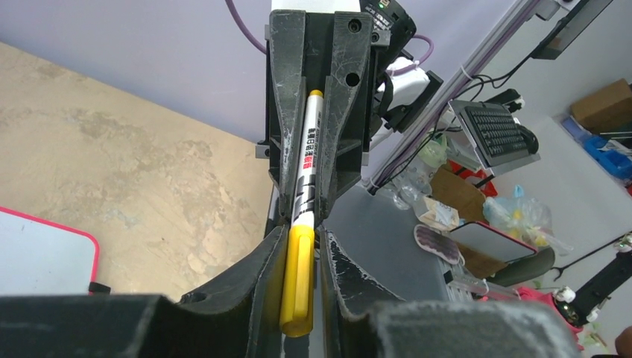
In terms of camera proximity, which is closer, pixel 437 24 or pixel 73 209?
pixel 73 209

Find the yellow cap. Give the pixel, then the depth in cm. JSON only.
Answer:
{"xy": [297, 287], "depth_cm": 11.3}

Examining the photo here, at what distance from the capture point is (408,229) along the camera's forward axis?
3.066 feet

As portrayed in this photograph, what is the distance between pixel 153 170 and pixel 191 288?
27.3 centimetres

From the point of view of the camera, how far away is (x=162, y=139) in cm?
73.8

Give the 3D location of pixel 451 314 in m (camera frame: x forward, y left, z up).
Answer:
(0.033, -0.013, -0.014)

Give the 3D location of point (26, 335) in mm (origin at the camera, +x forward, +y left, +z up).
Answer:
(31, 29, -15)

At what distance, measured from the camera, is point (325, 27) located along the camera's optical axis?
0.194 m

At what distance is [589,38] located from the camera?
2172 mm

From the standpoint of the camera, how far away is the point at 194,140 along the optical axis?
2.573 ft

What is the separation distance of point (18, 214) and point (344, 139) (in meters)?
0.469

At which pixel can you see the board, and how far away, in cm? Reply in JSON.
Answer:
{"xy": [37, 257], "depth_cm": 41.1}

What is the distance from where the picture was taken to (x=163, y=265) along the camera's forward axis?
551 millimetres

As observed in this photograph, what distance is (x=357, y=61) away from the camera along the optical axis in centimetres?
18.1

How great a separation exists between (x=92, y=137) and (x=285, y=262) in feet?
2.346

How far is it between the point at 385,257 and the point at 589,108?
2.605 m

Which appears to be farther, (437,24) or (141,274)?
(437,24)

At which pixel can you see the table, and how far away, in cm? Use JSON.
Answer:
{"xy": [112, 149], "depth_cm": 65.8}

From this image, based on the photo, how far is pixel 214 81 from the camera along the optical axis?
78.9 centimetres

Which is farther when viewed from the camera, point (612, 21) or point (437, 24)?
point (612, 21)

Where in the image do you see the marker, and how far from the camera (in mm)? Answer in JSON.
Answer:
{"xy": [307, 149], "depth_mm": 159}
